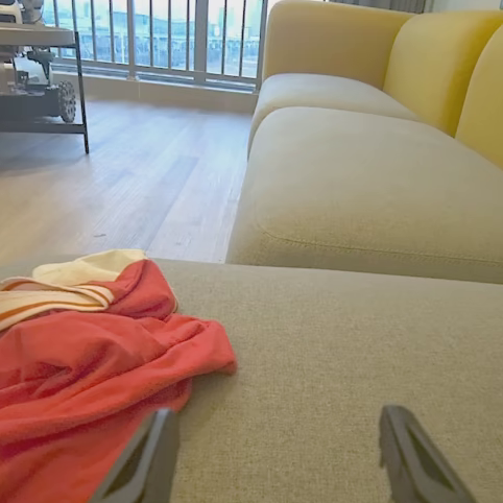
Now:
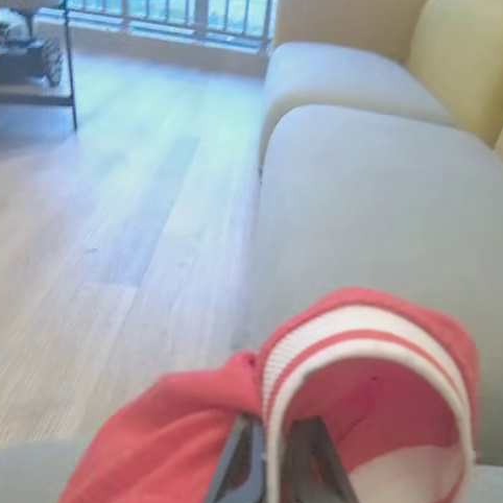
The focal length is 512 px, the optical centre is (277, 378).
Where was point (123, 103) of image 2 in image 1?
[130, 135]
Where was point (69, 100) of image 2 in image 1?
[82, 129]
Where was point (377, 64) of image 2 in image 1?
[354, 85]
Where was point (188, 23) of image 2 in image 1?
[188, 70]
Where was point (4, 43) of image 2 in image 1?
[24, 87]
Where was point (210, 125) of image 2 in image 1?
[208, 149]
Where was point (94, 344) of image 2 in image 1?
hidden
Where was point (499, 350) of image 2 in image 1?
[418, 221]
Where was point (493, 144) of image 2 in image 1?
[452, 133]
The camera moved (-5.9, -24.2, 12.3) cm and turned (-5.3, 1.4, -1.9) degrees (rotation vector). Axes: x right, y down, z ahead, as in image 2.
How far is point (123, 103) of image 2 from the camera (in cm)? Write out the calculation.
Match in image 1: (130, 135)
Lens distortion: small
Corrected for the turn = (130, 135) rotated by (5.3, -1.4, 1.9) degrees = (118, 67)
Shift in y = 67 − 103 = -36 px
Pixels from centre = 67 − 378 = -311 px
Depth = (focal length × move down − pixels from centre × move ahead) / shift = (512 × (-24.2) − (-311) × 12.3) / (-36) = (-12390.4 − (-3825.3)) / (-36) = -8565.1 / (-36) = 237.9 cm
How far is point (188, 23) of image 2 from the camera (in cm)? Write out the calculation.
Match in image 1: (188, 70)
Lens distortion: too large to triangulate
Estimated depth ≈ 324.0 cm
